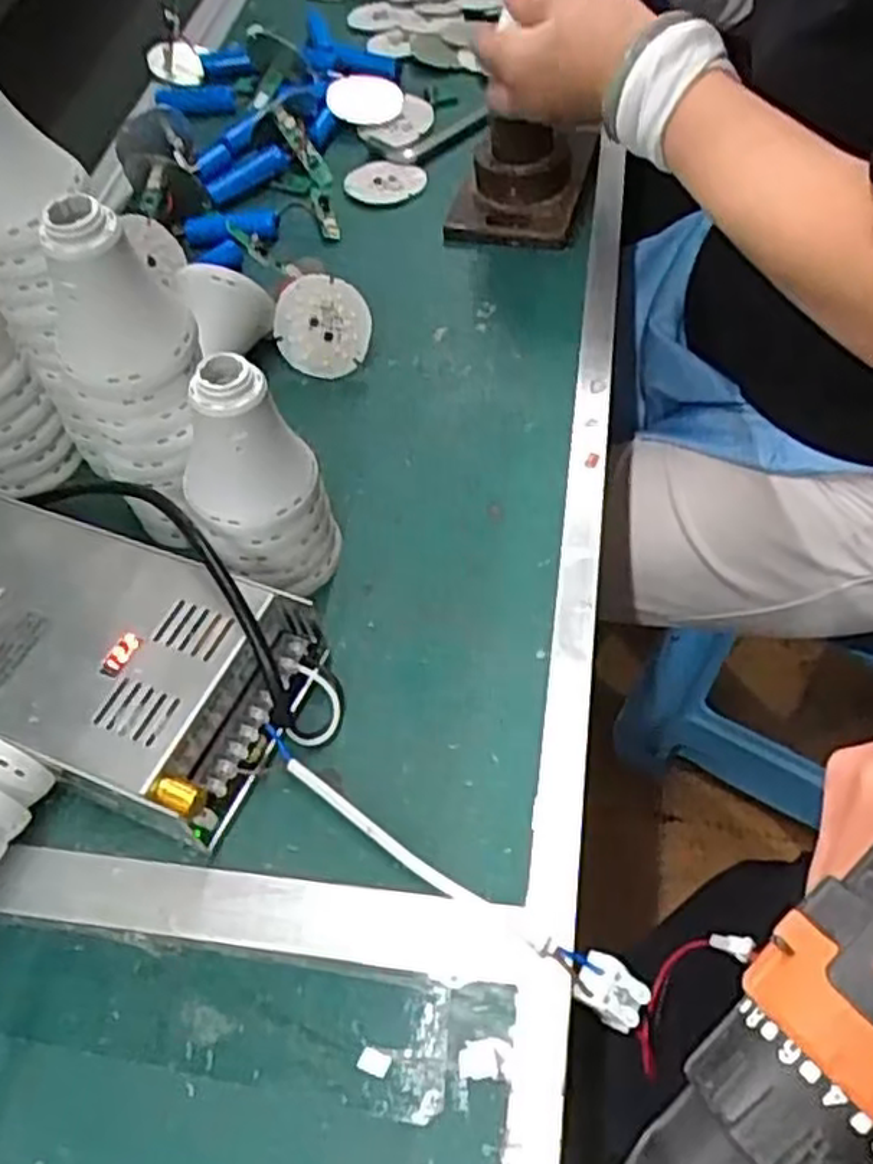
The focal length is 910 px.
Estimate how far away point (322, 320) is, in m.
0.57
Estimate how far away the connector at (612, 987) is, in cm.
37.4
